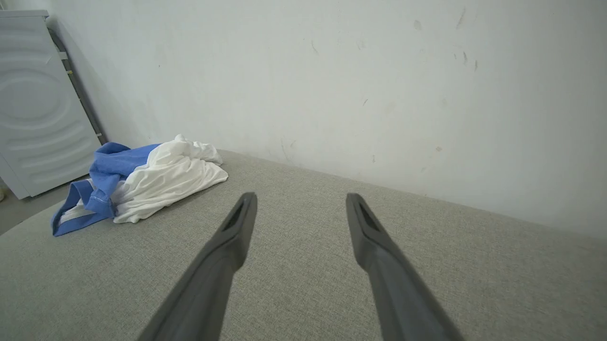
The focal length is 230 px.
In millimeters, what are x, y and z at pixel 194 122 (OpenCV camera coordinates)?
(-400, -177, 876)

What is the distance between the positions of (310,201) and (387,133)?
0.24 m

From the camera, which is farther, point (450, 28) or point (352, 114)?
point (352, 114)

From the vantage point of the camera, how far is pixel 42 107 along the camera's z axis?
117.8 centimetres

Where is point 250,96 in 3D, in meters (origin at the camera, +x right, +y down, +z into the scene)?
(-0.144, -0.206, 0.661)

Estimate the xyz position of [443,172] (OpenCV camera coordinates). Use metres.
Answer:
(0.284, 0.006, 0.465)

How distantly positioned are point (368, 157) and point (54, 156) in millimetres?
1695

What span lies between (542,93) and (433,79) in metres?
0.15

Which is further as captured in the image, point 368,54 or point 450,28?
point 368,54

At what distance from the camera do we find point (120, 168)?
1.208ft

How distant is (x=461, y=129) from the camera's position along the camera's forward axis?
41.3 centimetres

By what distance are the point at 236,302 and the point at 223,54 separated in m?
0.63

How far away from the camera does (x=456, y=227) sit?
309 mm

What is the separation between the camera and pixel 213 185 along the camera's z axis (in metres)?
0.43

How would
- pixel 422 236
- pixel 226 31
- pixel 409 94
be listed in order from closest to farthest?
pixel 422 236 → pixel 409 94 → pixel 226 31

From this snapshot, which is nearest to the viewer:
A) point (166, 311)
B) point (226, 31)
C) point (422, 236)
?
point (166, 311)

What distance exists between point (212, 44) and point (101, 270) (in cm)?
60.4

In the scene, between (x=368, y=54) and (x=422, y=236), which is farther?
(x=368, y=54)

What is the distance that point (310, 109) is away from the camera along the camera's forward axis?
57.1 cm

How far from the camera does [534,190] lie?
39.0cm

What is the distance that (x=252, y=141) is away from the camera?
74.6 centimetres

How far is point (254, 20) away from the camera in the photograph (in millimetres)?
545

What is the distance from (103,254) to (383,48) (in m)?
0.54
